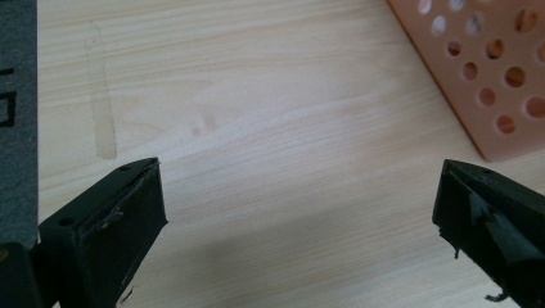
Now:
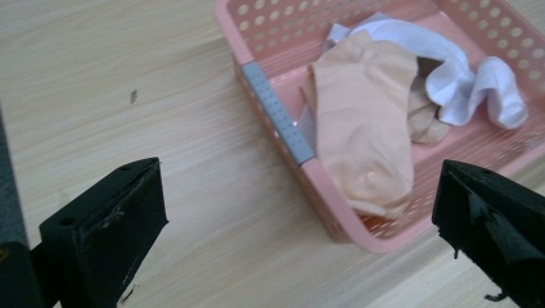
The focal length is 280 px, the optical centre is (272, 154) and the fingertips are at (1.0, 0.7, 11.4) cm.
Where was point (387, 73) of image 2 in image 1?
out of view
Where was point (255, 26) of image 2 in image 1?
out of view
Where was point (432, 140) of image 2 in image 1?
out of view
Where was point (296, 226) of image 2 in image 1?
[422, 126]
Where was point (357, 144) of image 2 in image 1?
out of view
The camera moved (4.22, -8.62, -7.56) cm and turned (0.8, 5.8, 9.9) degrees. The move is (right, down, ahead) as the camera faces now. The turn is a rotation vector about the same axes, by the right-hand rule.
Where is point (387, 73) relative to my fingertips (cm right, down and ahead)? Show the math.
Same point in image 1: out of view, so can't triangulate
Depth by eye: about 24.1 cm
Right of the camera = (x - centre x) * depth / focal length = (387 - 272) * 24.1 / 280 = 9.9 cm
Down from the camera = (y - centre y) * depth / focal length = (73 - 154) * 24.1 / 280 = -7.0 cm
From the fingertips = (right, down, depth) - fingertips = (9.9, -7.0, 24.1) - (1.0, 0.7, 11.4) = (8.9, -7.7, 12.7) cm
Would the fingertips close on that exact spot? no
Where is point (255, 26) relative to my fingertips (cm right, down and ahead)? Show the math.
Same point in image 1: out of view, so can't triangulate
Depth by eye: about 24.6 cm
Right of the camera = (x - centre x) * depth / focal length = (255 - 272) * 24.6 / 280 = -1.5 cm
Down from the camera = (y - centre y) * depth / focal length = (26 - 154) * 24.6 / 280 = -11.2 cm
From the fingertips = (right, down, depth) - fingertips = (-1.5, -11.2, 24.6) - (1.0, 0.7, 11.4) = (-2.5, -11.9, 13.2) cm
Would the fingertips close on that exact spot? no
